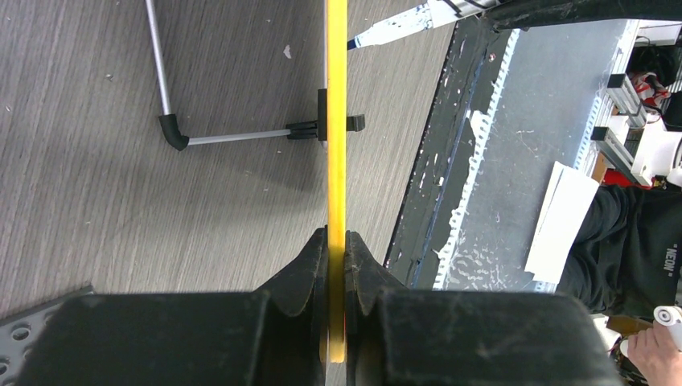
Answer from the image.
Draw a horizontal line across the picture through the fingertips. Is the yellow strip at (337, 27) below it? Nope
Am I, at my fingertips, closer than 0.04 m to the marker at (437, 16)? Nope
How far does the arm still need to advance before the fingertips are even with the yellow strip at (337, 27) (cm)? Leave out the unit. 1.8
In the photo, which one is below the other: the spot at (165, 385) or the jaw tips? The spot at (165, 385)
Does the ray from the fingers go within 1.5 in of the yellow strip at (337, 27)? Nope
